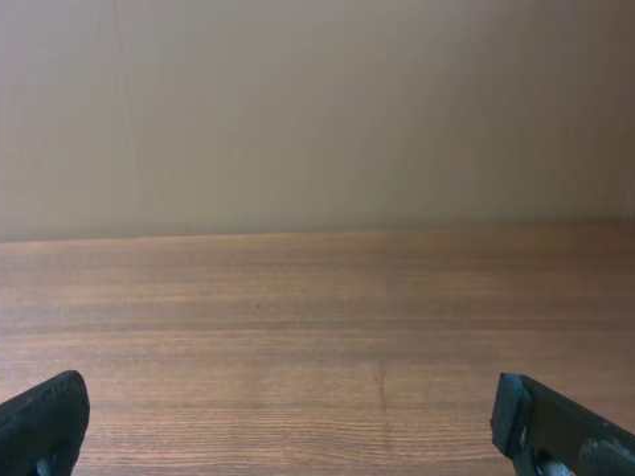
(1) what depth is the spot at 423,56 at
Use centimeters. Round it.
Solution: around 56 cm
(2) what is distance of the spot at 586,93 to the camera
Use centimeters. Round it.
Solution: around 59 cm
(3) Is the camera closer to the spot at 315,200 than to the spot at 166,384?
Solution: nope
